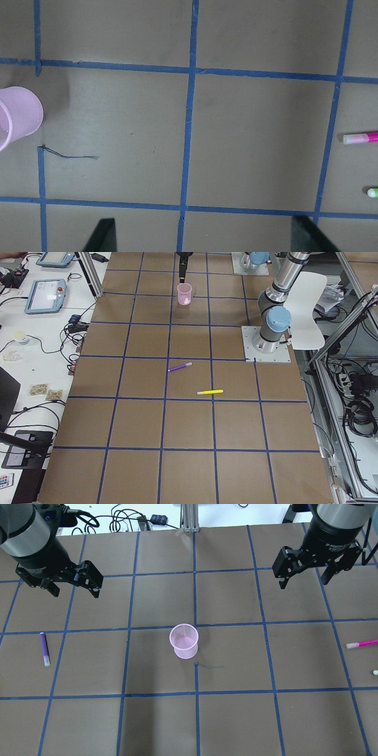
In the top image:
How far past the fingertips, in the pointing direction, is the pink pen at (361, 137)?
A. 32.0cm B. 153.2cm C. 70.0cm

A.

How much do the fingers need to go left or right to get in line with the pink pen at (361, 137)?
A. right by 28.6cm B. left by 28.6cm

A.

